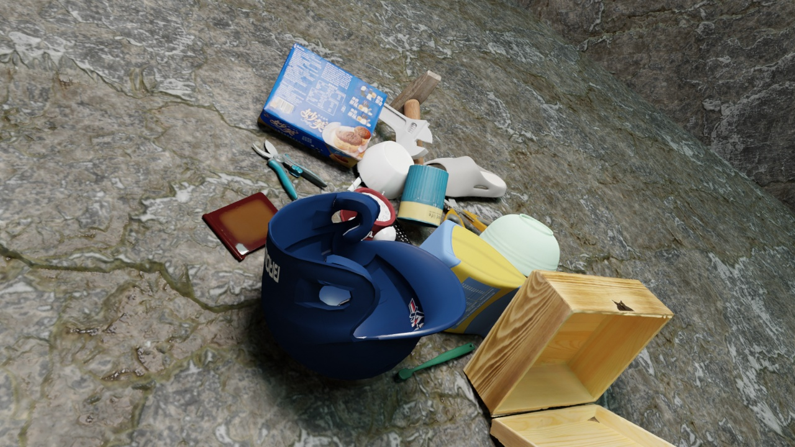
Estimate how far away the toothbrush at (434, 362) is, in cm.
91.4
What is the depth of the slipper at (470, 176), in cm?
128.6
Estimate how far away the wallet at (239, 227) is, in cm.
88.6
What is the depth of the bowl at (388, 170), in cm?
113.4
